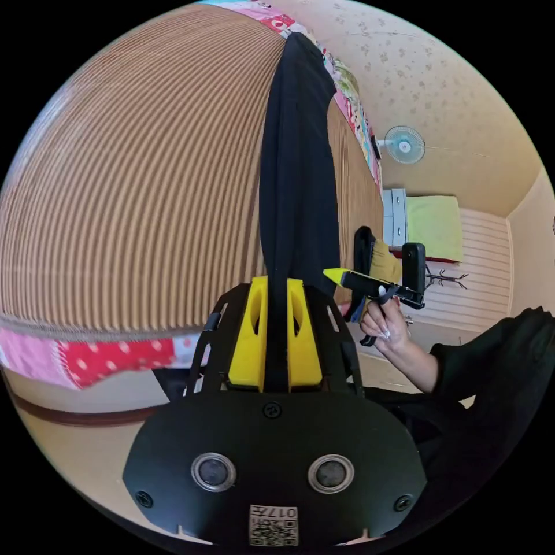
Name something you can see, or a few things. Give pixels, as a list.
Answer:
- wall fan [403,145]
- black long pants [296,173]
- bamboo mat [144,191]
- yellow-green cloth [435,226]

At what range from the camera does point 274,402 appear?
48mm

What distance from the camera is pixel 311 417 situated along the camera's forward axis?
0.043m

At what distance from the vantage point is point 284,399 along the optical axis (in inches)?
1.90
